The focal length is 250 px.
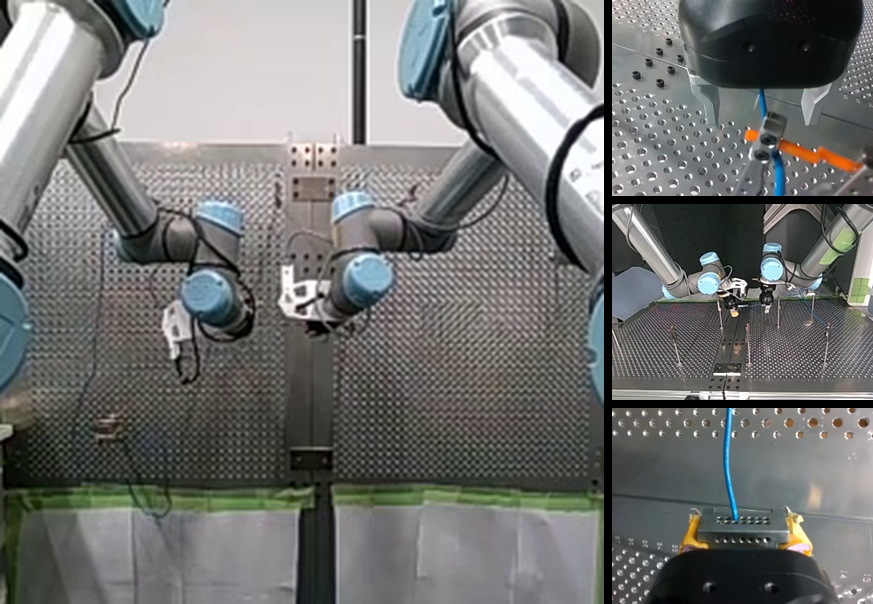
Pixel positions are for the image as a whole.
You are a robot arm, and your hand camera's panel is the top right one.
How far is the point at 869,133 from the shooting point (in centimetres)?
33.0

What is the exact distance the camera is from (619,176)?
0.213 m

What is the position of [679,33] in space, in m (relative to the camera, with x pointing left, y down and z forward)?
(0.102, -0.103, 0.402)

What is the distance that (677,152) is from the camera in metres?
0.246

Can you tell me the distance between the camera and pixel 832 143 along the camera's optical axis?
0.301 m

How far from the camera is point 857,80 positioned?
16.54 inches

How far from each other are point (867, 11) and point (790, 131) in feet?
1.863

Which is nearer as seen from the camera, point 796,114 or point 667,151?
point 667,151

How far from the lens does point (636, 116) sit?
264 mm

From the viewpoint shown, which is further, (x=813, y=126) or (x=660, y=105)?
(x=813, y=126)

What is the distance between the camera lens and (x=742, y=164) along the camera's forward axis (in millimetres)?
250

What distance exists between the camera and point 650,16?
1.375 feet

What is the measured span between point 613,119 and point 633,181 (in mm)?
75

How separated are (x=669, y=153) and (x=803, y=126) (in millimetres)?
164

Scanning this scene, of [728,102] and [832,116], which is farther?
[832,116]

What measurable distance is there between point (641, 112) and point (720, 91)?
10.0cm

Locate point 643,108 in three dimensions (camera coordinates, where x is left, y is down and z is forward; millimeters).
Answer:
(109, 12, 273)
